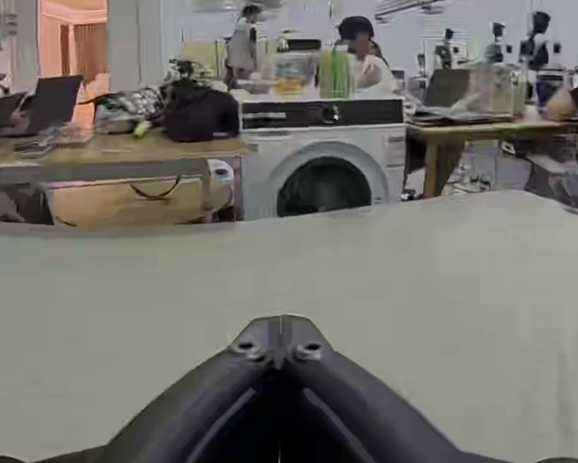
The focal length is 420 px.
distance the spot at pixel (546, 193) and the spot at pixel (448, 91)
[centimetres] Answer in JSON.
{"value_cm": 65.6}

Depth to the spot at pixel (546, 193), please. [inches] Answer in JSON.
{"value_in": 50.3}

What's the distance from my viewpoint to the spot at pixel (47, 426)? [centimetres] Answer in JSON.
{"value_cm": 41.3}

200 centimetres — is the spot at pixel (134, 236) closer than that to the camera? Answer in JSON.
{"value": true}

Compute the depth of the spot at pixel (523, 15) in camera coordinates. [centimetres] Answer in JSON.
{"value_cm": 533.0}

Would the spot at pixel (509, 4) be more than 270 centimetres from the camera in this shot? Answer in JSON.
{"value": true}

